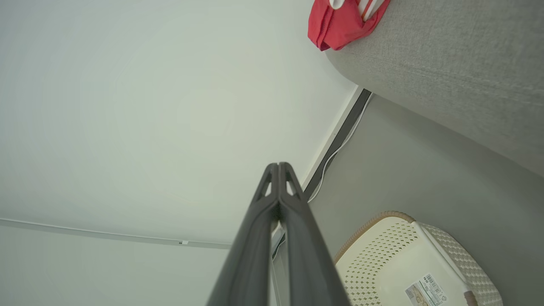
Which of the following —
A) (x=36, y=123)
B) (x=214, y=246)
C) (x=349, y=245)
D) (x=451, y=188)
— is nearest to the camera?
(x=451, y=188)

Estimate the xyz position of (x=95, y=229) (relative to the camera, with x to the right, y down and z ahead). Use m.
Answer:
(-0.662, 0.293, 0.761)

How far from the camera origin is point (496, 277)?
0.936ft

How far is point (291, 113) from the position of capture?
658 millimetres

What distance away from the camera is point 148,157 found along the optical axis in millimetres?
650

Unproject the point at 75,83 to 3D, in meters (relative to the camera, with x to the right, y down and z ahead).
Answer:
(-0.484, -0.169, 0.497)

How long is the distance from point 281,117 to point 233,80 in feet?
0.605

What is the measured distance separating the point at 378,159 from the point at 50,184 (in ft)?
3.233

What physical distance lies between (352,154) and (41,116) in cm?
85.7

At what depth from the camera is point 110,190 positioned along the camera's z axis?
68.9 cm

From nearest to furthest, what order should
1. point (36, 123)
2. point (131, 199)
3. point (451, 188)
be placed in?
point (451, 188) < point (36, 123) < point (131, 199)

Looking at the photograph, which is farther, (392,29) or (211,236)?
(211,236)

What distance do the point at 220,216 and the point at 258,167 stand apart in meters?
0.288

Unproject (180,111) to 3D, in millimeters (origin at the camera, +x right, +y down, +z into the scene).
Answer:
(-259, -114, 590)

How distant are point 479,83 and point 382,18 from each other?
0.117 m

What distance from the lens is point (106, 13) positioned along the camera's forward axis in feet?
1.422

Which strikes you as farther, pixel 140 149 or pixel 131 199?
pixel 131 199

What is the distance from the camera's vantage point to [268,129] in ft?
2.221

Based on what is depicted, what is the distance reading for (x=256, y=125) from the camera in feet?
2.167

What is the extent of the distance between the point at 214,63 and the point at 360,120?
1.441 feet

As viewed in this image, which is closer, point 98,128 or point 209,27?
point 209,27

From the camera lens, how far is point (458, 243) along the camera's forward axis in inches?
13.07

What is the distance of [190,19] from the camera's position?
0.473m
